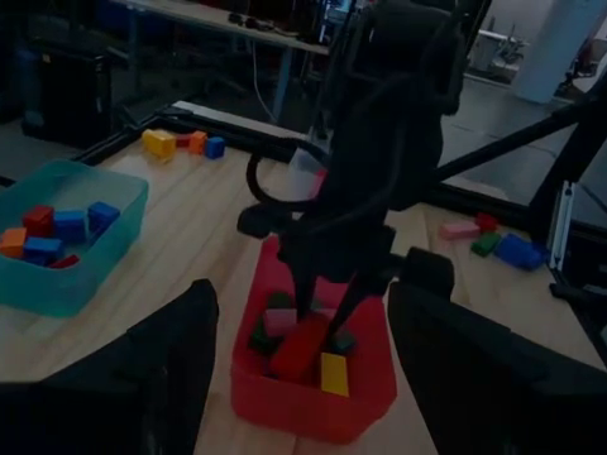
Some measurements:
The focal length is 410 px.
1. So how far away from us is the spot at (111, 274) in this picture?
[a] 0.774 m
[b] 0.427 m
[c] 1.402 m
b
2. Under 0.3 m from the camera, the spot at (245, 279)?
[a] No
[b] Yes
a
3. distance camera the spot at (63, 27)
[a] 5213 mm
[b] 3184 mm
b
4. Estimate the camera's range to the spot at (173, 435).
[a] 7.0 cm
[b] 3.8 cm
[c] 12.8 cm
a
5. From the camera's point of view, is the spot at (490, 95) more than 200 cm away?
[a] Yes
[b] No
a
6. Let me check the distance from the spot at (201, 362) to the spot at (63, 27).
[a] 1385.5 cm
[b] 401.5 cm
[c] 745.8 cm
b
